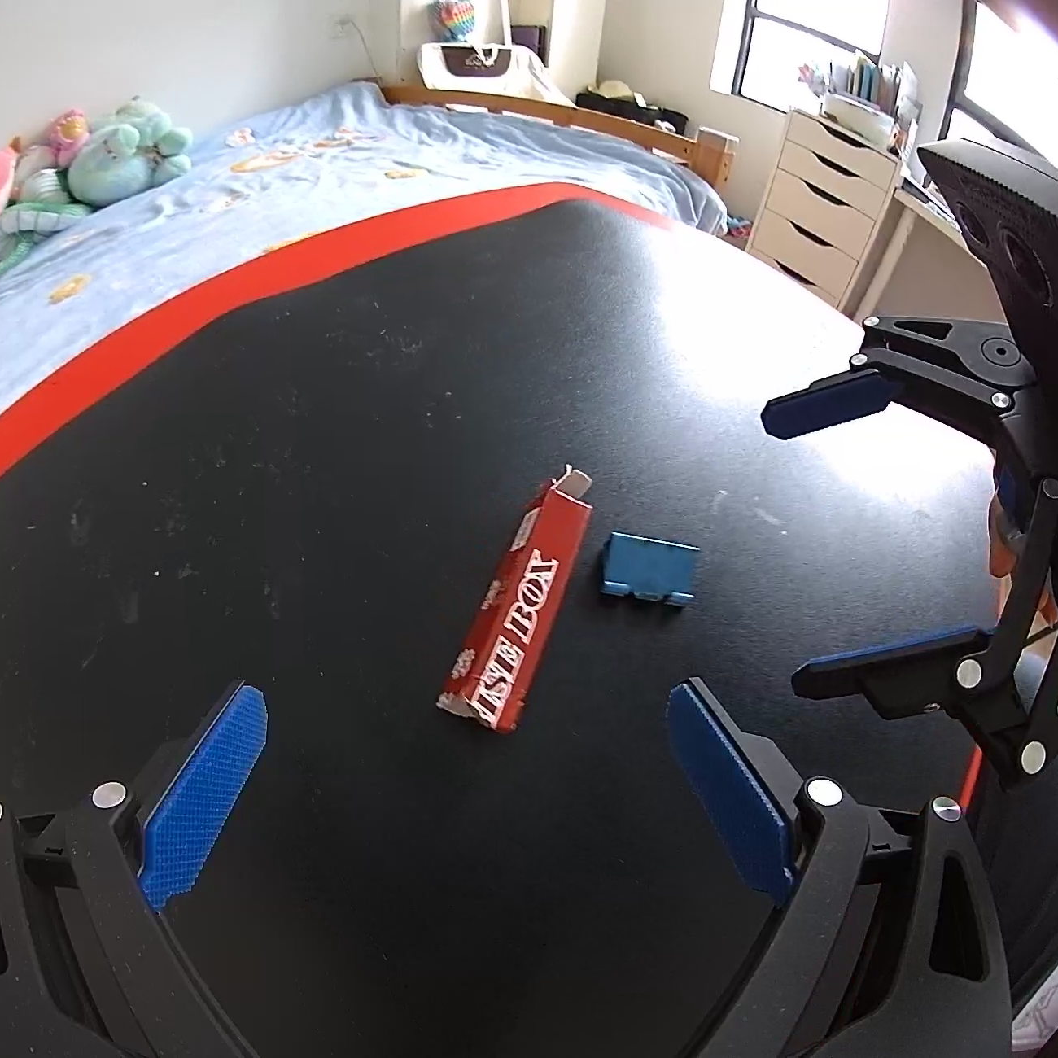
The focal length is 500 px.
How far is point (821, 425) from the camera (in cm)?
15.0
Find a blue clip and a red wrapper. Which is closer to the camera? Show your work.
Blue clip: at (640, 567), depth: about 16.0 cm
Red wrapper: at (509, 633), depth: about 13.8 cm
Comparison: 13.8 < 16.0
Closer to the camera: red wrapper
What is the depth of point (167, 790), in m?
0.067
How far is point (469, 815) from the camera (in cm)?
12.6
